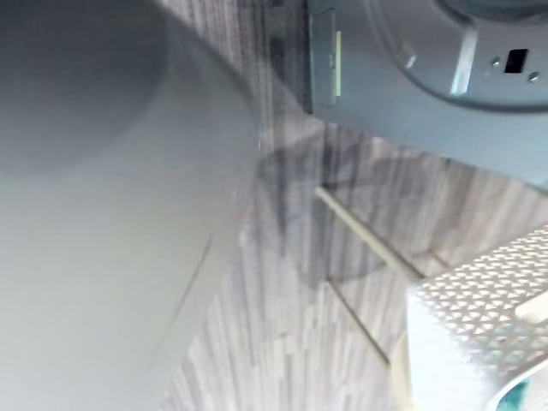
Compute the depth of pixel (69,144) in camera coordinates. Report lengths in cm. 13 cm
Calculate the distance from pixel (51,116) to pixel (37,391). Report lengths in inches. 5 in
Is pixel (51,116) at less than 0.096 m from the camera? no
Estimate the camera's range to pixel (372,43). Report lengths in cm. 39 cm
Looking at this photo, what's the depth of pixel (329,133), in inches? 27 in
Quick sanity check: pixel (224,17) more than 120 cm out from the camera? no
